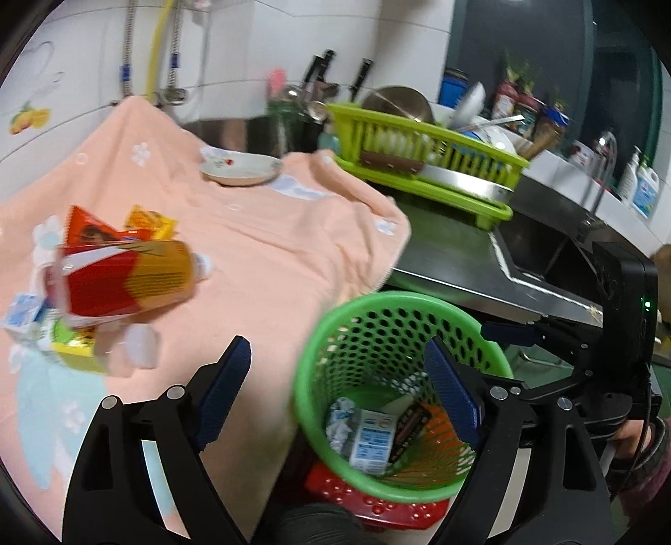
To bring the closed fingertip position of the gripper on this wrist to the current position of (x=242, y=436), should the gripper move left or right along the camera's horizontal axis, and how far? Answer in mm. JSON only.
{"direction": "left", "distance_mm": 73}

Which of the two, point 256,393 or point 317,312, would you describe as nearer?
point 256,393

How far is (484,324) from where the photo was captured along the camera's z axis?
0.682 ft

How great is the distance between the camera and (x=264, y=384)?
7.81 inches

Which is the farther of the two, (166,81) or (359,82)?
(359,82)

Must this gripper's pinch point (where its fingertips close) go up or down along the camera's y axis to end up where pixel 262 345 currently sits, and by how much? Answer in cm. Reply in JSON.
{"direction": "down", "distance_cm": 3.4}

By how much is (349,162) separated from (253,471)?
1.690ft

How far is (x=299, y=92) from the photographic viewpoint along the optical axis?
0.54m

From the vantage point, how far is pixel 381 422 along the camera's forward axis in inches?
13.83

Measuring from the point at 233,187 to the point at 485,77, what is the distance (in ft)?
2.71

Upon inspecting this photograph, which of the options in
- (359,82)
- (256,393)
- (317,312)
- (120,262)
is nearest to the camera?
(120,262)

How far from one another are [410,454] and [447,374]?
0.43 m

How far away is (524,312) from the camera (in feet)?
1.06

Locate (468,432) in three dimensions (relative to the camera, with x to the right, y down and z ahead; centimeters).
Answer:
(4.3, 5.3, 6.5)

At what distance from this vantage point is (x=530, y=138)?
0.56m

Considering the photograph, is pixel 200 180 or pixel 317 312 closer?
pixel 317 312

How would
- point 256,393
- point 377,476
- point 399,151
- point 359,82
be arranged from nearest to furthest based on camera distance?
point 256,393 < point 377,476 < point 399,151 < point 359,82

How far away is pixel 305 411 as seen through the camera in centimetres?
21.5

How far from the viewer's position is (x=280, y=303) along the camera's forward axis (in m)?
0.27

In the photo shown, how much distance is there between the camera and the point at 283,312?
257 mm

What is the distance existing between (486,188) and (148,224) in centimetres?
57.0

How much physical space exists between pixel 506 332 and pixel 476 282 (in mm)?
174

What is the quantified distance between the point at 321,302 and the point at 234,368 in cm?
19.4

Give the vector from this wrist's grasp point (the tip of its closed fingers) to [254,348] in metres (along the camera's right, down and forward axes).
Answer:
(-0.076, 0.036, 0.090)

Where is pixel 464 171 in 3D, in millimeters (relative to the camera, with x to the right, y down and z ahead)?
(243, -191, 430)

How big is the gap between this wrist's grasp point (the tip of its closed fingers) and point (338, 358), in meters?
0.25

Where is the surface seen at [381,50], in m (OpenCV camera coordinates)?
(0.126, -0.641, 0.541)
